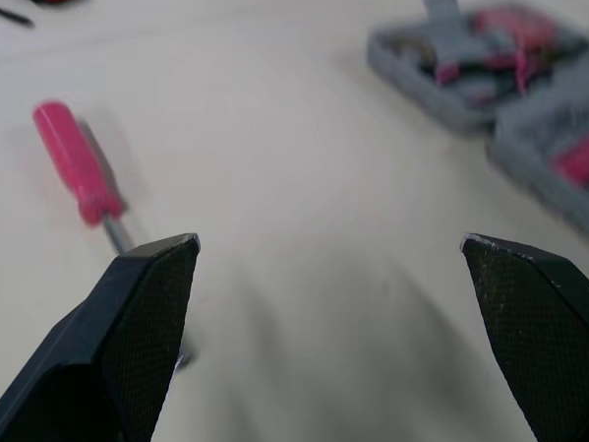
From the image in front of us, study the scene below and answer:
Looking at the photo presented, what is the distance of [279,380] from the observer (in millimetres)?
142

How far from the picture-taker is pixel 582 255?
0.625 ft

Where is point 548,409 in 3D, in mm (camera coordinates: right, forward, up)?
(45, 68, -33)

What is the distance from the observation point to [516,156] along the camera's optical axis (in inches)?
8.96

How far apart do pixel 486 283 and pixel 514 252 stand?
0.014 metres

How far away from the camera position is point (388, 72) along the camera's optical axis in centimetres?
26.8

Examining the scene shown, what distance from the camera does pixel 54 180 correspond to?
195mm

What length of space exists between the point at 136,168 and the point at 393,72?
18.2 cm

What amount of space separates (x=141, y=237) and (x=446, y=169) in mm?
167

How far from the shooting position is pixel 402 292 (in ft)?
0.560

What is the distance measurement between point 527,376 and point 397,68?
241 mm

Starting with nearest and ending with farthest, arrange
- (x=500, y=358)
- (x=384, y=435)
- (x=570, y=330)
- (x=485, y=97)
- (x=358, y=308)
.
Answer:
(x=570, y=330), (x=500, y=358), (x=384, y=435), (x=358, y=308), (x=485, y=97)

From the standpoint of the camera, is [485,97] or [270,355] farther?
[485,97]

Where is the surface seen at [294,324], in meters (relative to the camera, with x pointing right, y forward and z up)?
(0.000, 0.158, -0.042)

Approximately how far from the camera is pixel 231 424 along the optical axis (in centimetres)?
12.7

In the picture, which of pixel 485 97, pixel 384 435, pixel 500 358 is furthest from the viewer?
pixel 485 97

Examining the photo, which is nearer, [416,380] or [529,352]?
[529,352]

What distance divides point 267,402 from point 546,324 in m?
0.097

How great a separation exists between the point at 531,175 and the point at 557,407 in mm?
187

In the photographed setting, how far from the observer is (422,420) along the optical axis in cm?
12.9

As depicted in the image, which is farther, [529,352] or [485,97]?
[485,97]

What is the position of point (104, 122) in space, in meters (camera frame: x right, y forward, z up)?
(-0.110, 0.224, 0.057)

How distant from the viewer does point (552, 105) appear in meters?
0.244
